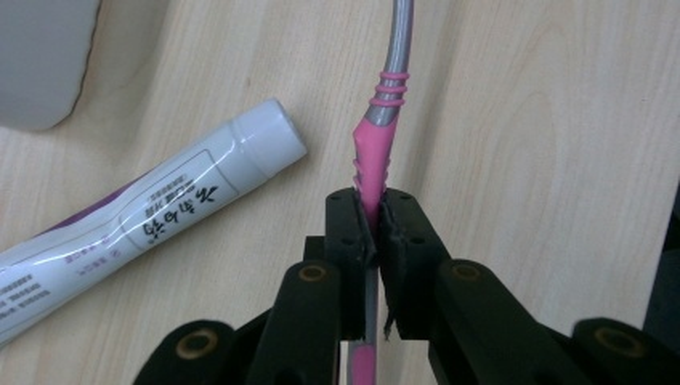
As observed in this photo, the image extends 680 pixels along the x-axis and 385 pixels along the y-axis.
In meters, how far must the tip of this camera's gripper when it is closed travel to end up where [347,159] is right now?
0.05

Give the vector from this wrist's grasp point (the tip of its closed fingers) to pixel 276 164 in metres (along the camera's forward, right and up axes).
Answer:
(0.023, -0.034, 0.019)

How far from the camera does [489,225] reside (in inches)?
5.90

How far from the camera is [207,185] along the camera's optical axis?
13.1cm

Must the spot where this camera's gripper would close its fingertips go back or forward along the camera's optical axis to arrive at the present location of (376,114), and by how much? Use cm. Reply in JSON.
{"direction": "back", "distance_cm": 2.4}

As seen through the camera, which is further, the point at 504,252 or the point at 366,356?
the point at 504,252

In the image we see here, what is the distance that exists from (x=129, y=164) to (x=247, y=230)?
66mm

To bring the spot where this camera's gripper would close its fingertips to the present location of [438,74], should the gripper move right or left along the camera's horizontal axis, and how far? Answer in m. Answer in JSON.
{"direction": "right", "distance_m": 0.034}

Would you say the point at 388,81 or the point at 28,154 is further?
the point at 28,154

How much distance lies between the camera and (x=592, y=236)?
0.480ft

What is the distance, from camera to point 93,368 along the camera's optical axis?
16.3 centimetres

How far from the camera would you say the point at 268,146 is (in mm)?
132

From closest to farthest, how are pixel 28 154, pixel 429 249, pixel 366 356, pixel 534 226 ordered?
pixel 429 249
pixel 366 356
pixel 534 226
pixel 28 154

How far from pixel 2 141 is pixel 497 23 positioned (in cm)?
24.2

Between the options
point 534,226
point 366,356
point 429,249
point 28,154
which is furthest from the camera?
point 28,154

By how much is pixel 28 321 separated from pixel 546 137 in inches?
9.28

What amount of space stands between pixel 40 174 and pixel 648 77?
0.28 meters

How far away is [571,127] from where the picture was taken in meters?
0.15

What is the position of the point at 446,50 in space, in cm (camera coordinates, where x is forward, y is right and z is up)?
(15.4, 4.7, 6.3)

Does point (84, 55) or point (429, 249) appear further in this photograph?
point (84, 55)

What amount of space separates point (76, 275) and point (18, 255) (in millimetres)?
26

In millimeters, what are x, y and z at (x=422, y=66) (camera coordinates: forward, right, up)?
(155, 37, 56)

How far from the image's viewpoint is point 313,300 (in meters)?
0.06

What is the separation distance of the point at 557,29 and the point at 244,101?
0.467 ft

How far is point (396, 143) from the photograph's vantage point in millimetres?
155

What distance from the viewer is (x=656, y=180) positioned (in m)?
0.14

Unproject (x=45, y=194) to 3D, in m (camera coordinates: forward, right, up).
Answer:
(0.168, -0.144, -0.001)
